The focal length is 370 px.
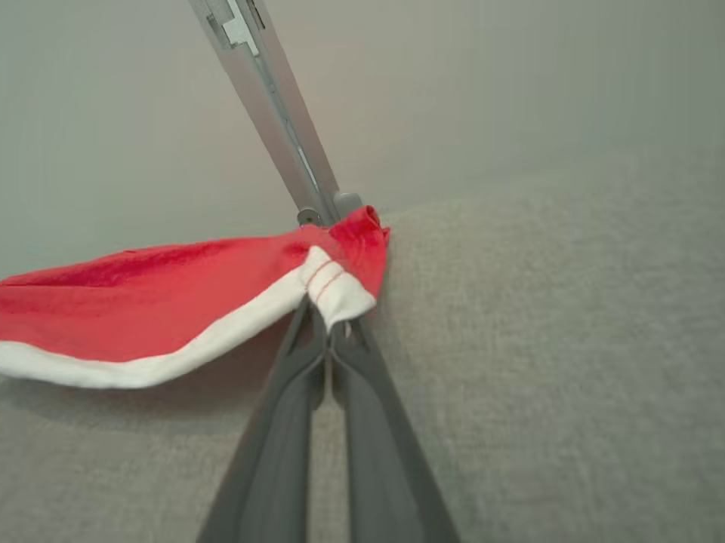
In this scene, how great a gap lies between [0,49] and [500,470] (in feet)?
1.928

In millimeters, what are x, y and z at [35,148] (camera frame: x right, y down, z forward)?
(-433, -164, 431)

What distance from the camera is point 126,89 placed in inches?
15.26

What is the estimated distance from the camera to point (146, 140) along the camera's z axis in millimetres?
429

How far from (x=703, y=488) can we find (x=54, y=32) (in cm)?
56.4

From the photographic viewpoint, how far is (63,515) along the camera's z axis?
12.3 cm

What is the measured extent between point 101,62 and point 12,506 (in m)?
0.427

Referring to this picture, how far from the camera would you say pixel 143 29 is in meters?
0.349

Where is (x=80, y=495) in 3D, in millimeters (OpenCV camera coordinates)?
(-110, 88, 129)

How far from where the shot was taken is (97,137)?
1.384 ft

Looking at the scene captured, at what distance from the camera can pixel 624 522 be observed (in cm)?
8.3

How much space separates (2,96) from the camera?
38.7 centimetres

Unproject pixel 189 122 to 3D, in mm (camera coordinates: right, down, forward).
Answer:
(-207, -180, 421)

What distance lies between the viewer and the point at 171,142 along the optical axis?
1.420 ft

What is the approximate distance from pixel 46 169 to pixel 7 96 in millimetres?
98

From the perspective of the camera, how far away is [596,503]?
0.087 metres

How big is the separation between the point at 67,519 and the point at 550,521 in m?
0.160
